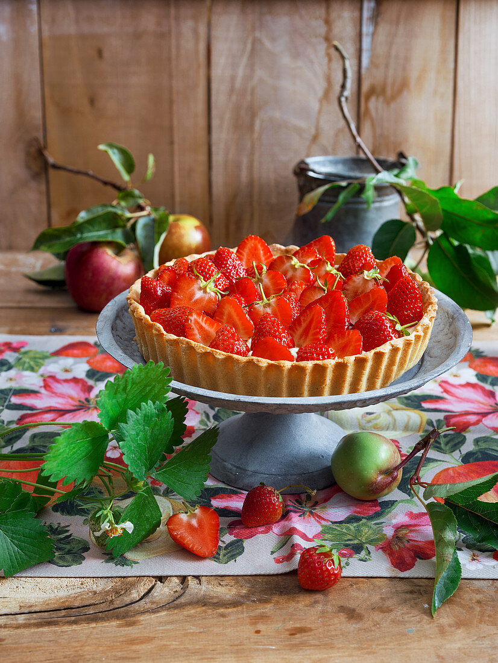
[INFO] the strawberry tart depth from viewpoint: 77.8 centimetres
[INFO] the metal cake stand depth from viewpoint: 82.1 centimetres
[INFO] the red apple @ (99, 272) depth from viewpoint: 112.3 centimetres
[INFO] the golden pastry crust depth from viewpoint: 72.6 centimetres
[INFO] the green apple @ (366, 465) depth from viewpoint: 75.3 centimetres
